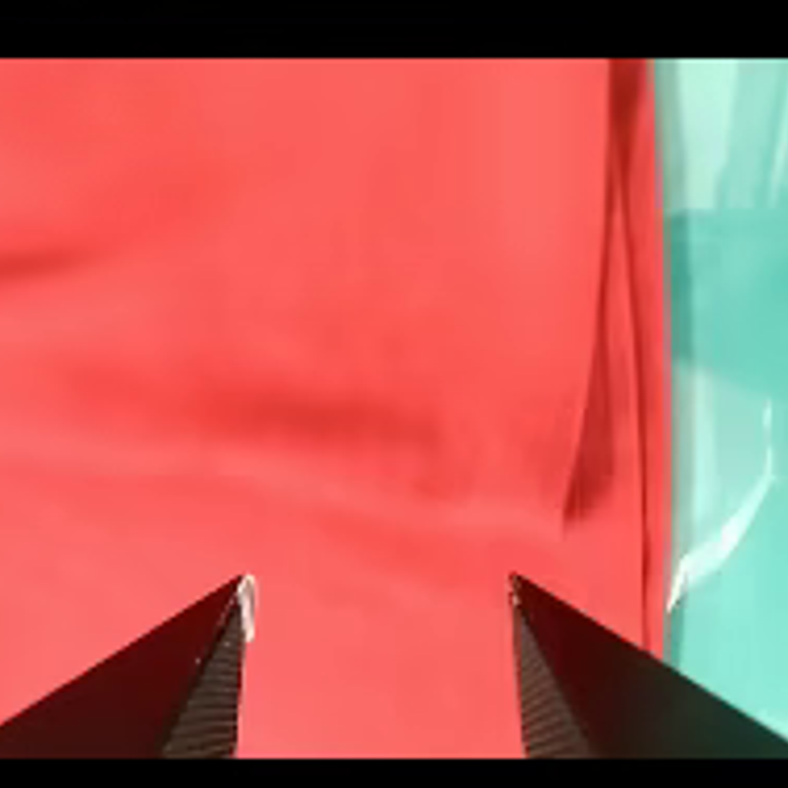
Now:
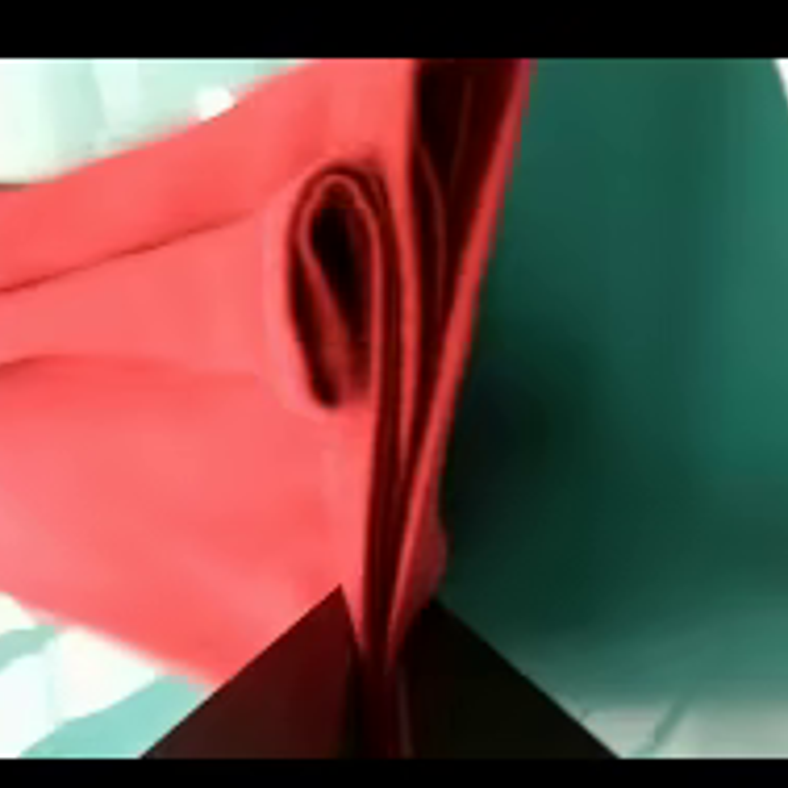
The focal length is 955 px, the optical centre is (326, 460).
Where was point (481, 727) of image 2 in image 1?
on the gripper
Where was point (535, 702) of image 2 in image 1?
on the gripper
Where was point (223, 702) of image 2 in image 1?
on the gripper
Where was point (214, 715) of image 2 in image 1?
on the gripper
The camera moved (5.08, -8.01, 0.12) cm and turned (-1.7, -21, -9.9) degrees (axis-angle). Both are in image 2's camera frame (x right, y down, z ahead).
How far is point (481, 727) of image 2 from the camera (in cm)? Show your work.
Same point in image 1: it moves with the camera, so can't triangulate
Estimated depth ~ 11.2 cm
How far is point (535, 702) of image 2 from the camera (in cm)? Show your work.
Same point in image 1: it moves with the camera, so can't triangulate
Estimated depth ~ 12.0 cm
